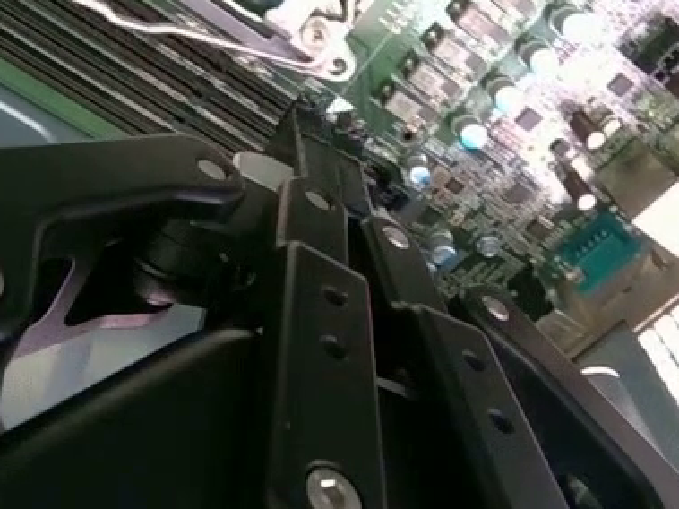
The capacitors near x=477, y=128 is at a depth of twenty-one centimetres.
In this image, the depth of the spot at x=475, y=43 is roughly twenty-one centimetres.
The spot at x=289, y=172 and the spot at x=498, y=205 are twelve centimetres apart.
